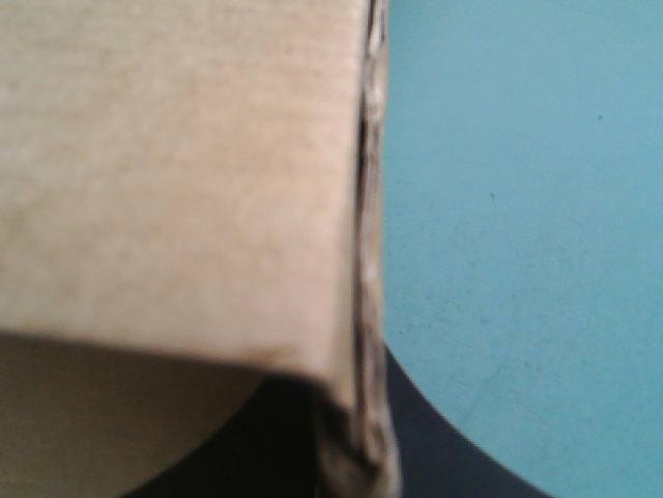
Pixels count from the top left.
Depth reading at pixel 557,351?
234 mm
What is the distance between the camera and pixel 653,379?
230 mm
Pixel 592,395 is less than 100 mm from camera, true? Return a boolean.
false
Distance of pixel 401,280 from the lens?
244 mm
